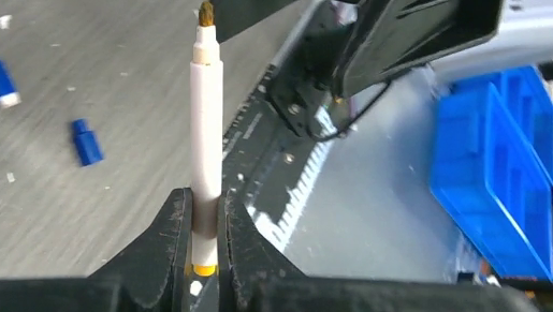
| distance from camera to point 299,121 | 51.6 cm. |
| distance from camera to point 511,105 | 101.6 cm. |
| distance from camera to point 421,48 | 19.7 cm. |
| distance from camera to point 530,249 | 82.8 cm. |
